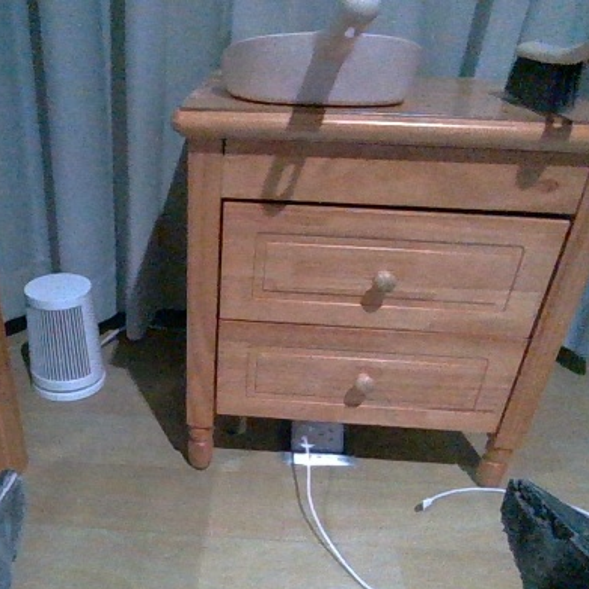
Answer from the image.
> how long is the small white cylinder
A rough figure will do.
Approximately 207 mm.
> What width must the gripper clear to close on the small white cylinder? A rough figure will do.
Approximately 110 mm.
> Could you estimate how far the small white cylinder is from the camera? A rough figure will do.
Approximately 971 mm.
